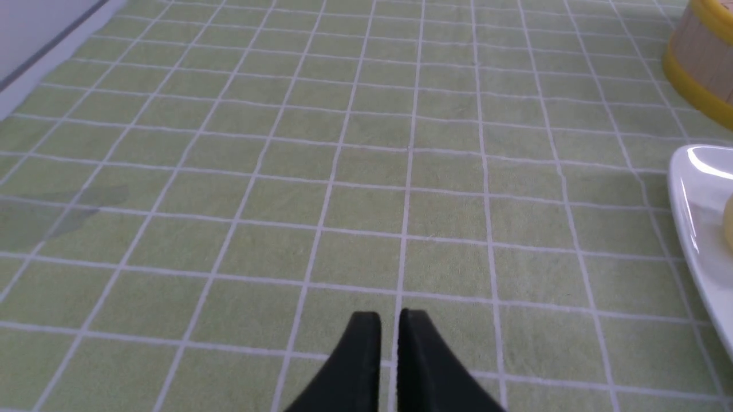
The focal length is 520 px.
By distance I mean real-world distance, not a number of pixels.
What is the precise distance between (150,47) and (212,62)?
0.199 ft

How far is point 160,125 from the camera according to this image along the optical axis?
36.3 centimetres

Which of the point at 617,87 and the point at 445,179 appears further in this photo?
the point at 617,87

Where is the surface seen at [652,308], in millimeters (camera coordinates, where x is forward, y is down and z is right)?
(264, 49, 143)

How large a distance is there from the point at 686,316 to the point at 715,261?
4.0 cm

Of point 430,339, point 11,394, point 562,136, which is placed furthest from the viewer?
point 562,136

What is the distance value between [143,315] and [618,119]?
0.34 meters

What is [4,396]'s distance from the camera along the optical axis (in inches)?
8.66

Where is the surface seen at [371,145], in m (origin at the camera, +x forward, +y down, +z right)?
(0.353, -0.046, 0.001)

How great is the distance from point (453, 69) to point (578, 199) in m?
0.17

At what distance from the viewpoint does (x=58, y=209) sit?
0.30 meters

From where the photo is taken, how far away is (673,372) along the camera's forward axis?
0.782 feet

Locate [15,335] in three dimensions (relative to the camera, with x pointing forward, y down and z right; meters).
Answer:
(0.241, 0.057, -0.165)

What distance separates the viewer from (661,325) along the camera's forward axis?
0.26 meters

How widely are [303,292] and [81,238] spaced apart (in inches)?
5.05

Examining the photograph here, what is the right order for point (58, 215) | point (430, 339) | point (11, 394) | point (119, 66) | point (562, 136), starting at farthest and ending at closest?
1. point (119, 66)
2. point (562, 136)
3. point (58, 215)
4. point (11, 394)
5. point (430, 339)

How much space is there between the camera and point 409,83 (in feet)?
1.36

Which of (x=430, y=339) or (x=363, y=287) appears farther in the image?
(x=363, y=287)

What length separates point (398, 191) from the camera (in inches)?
12.63

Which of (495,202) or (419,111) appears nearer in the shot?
(495,202)

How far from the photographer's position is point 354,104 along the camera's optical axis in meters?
0.39

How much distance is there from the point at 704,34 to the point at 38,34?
0.53 meters

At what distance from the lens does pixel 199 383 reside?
0.23 metres
